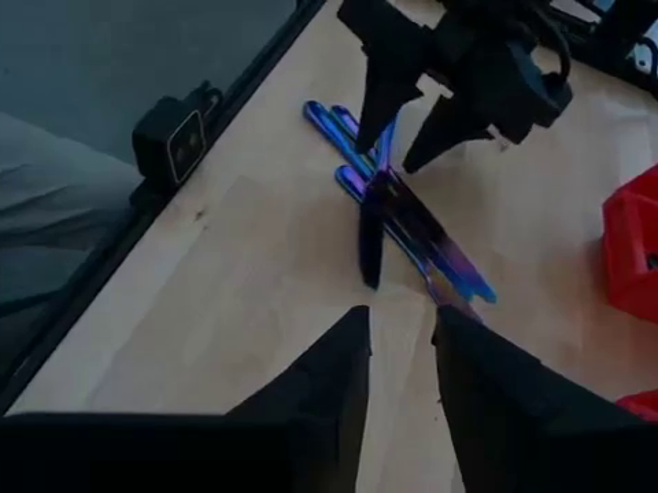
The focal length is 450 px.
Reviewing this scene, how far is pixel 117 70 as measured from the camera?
1.533 meters

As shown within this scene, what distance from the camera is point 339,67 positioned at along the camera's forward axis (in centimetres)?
46.0

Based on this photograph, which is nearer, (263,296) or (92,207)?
(263,296)

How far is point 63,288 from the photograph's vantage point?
0.284 m

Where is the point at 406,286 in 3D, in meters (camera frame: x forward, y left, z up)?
(0.332, -0.058, -0.030)

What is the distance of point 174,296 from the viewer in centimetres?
29.5

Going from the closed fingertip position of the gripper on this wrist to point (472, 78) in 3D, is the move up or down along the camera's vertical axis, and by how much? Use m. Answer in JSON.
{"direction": "up", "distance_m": 0.133}

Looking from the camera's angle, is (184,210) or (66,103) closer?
(184,210)

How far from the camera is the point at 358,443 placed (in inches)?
3.11

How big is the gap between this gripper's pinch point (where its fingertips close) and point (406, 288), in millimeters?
227

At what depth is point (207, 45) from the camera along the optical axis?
5.530ft

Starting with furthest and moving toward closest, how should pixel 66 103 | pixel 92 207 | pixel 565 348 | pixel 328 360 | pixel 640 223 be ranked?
pixel 66 103 > pixel 92 207 > pixel 640 223 > pixel 565 348 > pixel 328 360

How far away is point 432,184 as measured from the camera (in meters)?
0.395

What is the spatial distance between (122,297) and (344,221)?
0.166m

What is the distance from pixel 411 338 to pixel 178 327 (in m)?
0.155

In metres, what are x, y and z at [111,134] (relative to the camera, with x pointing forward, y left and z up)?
(1.386, 0.656, 0.339)

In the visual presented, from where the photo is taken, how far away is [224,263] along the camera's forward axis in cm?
31.5

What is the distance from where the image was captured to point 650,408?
0.255 m

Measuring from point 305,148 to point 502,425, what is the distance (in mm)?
346

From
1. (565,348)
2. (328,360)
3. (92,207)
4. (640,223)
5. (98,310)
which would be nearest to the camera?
(328,360)

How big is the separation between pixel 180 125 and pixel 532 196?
314mm

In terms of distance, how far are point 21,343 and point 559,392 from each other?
0.955ft

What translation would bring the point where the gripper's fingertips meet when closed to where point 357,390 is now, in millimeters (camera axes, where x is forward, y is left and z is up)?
(-35, 12, -5)

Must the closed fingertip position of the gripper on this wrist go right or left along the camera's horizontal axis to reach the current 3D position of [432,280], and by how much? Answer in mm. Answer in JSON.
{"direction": "right", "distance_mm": 63}

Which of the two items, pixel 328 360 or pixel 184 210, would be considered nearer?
pixel 328 360

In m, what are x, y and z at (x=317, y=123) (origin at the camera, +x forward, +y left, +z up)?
(0.404, 0.010, 0.111)

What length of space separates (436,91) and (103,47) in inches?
59.76
